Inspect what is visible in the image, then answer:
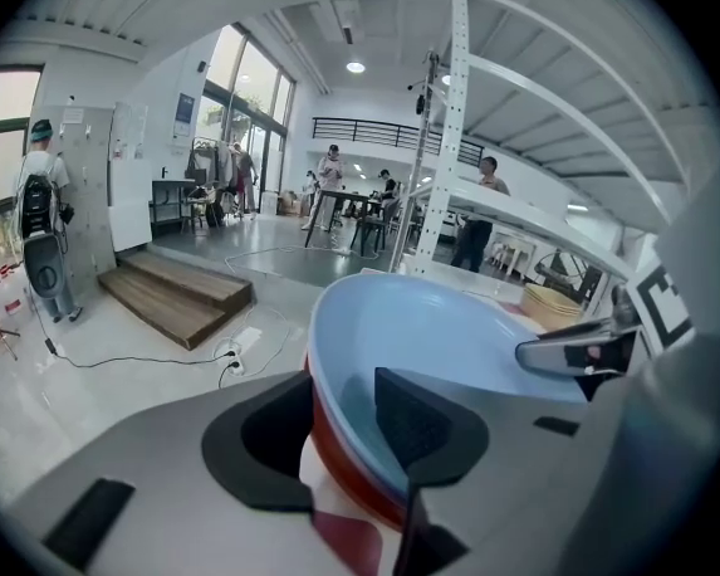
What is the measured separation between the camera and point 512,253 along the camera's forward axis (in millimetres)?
3375

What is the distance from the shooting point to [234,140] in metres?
2.89

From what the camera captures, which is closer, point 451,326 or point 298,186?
point 451,326

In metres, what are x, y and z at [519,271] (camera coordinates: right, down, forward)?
(3.290, -0.321, 3.304)

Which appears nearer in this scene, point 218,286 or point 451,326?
point 451,326

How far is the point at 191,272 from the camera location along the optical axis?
130.5cm

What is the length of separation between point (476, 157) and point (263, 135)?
6.38 meters

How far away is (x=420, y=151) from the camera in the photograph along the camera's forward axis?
2.908 feet

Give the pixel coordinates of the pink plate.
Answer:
[348,476]

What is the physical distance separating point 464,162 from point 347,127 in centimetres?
393.4

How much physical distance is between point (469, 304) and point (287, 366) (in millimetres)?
1094

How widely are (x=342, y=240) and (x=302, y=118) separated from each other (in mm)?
4962

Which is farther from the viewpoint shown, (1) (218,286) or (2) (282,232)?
(2) (282,232)

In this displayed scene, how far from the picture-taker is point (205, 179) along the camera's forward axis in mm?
2241

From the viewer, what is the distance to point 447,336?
7.76 inches

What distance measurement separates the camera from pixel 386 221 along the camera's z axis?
2.62m

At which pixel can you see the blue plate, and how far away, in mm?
[447,331], 200 mm

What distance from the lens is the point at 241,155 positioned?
2989 mm

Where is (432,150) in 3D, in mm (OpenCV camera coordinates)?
(2386, -4333, 5043)
